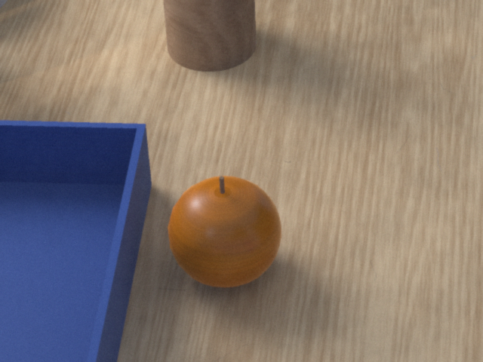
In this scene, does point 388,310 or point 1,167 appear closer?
point 388,310

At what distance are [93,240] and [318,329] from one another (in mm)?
142

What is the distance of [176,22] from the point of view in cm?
98.8

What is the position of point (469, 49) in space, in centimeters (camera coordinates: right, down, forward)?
(14.6, -8.4, 101.1)

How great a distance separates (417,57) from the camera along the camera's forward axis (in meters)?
1.007

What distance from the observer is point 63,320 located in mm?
836

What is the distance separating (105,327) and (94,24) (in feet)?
1.064

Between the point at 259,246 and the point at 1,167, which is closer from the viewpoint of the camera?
the point at 259,246

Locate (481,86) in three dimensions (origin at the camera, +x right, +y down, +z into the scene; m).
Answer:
(0.149, -0.059, 0.981)

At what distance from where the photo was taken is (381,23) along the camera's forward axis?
1.037 meters

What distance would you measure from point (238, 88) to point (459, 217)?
17.8 cm

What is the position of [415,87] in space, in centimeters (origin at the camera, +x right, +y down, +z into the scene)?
(10.8, -5.9, 98.3)

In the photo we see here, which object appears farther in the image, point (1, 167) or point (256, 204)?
point (1, 167)

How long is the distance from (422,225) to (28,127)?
23.0 cm

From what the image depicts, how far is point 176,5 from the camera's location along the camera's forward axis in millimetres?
979

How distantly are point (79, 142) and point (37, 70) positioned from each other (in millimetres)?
128

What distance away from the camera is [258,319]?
83.5 cm

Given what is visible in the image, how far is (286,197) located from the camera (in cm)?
90.9

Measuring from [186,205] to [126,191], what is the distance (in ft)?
0.127

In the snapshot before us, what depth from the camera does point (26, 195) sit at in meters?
0.914

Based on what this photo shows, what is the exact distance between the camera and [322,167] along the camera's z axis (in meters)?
0.928
